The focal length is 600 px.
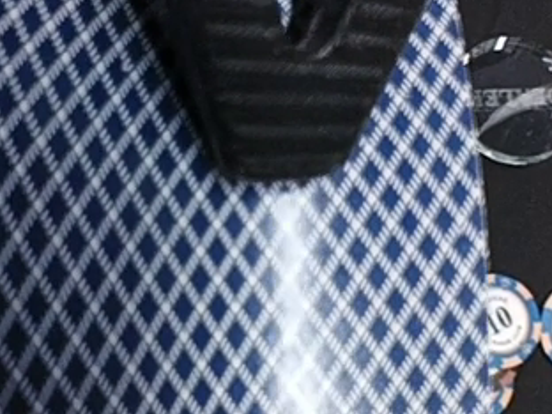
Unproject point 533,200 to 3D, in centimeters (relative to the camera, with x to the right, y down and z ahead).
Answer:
(11.2, -0.3, 24.8)

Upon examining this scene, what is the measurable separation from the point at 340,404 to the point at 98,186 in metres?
0.033

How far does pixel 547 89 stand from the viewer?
25.8 cm

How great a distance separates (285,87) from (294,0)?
0.043 feet

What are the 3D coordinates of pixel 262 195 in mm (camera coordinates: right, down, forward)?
(-1, -1, 62)

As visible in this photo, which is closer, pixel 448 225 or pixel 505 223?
pixel 448 225

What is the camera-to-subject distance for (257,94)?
0.203 feet

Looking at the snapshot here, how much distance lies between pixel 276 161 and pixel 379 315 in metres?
0.020

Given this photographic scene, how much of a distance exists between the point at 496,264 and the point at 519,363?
0.141 feet

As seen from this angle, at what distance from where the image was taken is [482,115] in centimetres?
26.0

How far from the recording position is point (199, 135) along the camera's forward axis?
0.062m

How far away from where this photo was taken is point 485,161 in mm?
256

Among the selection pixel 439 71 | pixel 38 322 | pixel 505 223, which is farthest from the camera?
pixel 505 223

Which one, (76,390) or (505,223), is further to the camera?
(505,223)

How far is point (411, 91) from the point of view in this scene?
0.073 meters

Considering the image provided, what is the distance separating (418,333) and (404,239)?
1.1 centimetres

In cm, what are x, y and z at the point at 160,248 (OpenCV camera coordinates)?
(-1.1, 0.4, 5.7)

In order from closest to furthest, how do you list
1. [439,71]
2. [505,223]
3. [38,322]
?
[38,322] < [439,71] < [505,223]

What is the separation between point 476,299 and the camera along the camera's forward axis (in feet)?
0.227

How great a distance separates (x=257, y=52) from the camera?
0.060m

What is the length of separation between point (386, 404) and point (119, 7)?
0.052 meters

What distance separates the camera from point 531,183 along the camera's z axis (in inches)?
9.82
